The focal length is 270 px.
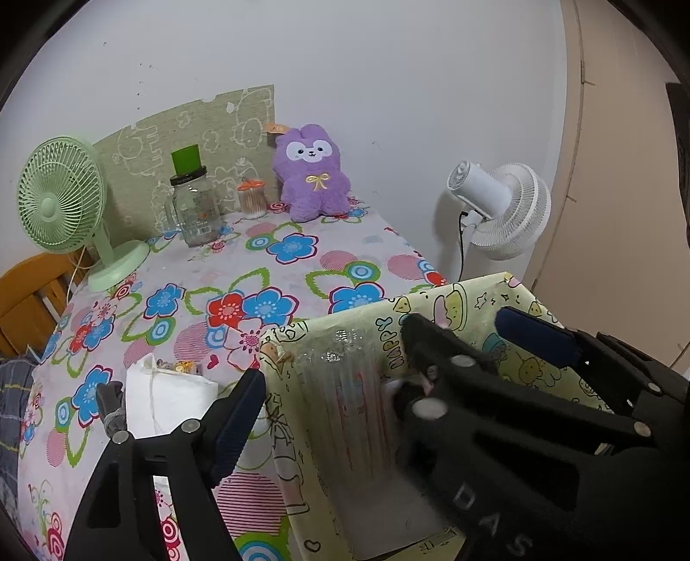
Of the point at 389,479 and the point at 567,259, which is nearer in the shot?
the point at 389,479

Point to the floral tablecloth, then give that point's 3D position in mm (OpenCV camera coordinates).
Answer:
(259,277), at (-119, -6, 359)

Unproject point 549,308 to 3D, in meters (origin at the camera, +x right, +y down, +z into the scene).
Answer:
(0.933, 0.108, 0.952)

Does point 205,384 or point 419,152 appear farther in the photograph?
point 419,152

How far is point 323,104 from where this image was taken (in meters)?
0.504

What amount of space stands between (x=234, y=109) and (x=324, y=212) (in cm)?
30.9

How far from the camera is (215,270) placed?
14.99 inches

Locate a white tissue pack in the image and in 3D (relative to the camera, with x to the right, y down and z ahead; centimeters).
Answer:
[168, 398], at (-14.0, 8.9, 16.1)

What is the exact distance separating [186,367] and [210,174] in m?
0.459

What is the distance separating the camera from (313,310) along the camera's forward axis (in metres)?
0.303

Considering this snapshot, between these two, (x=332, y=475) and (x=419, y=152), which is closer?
(x=332, y=475)

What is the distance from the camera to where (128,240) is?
49.5 cm

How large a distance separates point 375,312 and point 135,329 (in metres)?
0.333

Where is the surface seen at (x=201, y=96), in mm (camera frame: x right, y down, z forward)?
(-298, -392, 400)

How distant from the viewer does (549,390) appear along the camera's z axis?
142 millimetres

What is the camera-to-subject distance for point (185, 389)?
6.63 inches

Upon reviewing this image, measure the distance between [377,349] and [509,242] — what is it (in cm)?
54.9

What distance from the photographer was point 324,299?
1.042 ft

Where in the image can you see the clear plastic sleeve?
(350, 415)

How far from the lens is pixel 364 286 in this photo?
0.334 m
